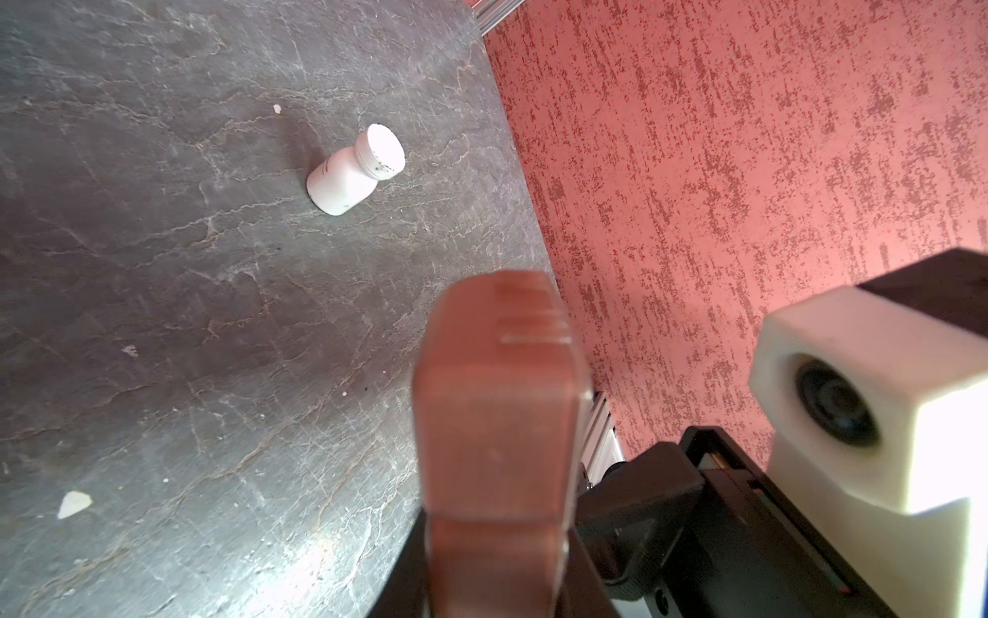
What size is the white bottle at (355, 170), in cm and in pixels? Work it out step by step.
Physical span ≈ 7.6 cm
Edge pixels: (314, 202), (397, 139)
Span in the image = √((397 - 314)² + (202 - 139)²) = 104 px
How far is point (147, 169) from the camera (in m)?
0.184
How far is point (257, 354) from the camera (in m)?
0.207
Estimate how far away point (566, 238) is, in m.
0.688
